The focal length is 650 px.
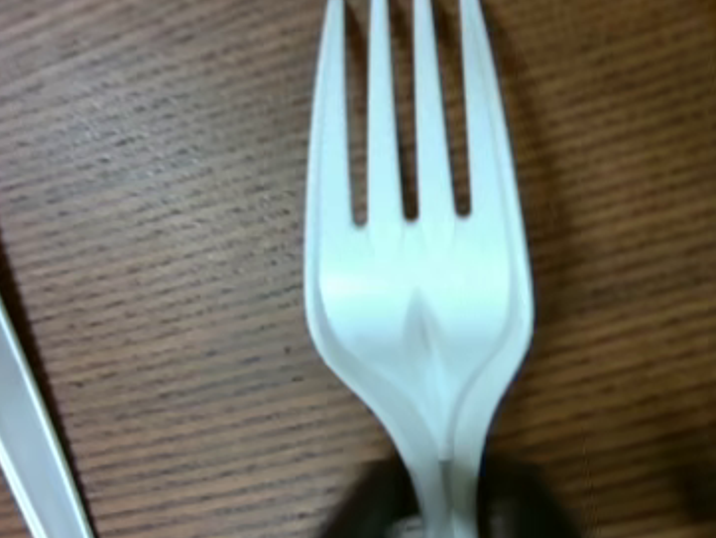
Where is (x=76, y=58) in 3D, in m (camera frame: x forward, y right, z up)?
(0.099, -0.040, 0.030)

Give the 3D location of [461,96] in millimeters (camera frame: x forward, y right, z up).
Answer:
(87, 14, 24)

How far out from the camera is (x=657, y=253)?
0.283 ft

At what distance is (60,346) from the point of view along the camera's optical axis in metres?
0.109

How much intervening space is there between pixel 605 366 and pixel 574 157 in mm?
31

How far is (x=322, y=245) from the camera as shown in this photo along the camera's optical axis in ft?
0.296

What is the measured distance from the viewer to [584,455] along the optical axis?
94 millimetres

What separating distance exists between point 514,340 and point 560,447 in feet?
0.070

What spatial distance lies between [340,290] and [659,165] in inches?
1.87

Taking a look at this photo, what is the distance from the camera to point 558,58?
85 mm

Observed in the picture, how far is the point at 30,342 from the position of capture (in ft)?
0.359

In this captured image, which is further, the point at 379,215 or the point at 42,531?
the point at 42,531

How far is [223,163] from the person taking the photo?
0.097 meters

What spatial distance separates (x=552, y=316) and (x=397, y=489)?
1.37 inches

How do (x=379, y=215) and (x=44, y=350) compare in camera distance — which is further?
(x=44, y=350)

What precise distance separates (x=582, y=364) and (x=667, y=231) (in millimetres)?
23

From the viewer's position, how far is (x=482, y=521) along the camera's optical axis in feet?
0.312

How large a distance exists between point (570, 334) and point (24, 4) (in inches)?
3.62

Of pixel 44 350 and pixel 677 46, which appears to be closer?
pixel 677 46

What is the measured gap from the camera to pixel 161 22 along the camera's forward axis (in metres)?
0.096

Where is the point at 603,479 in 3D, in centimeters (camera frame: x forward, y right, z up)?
(9.4, 3.7, -3.2)
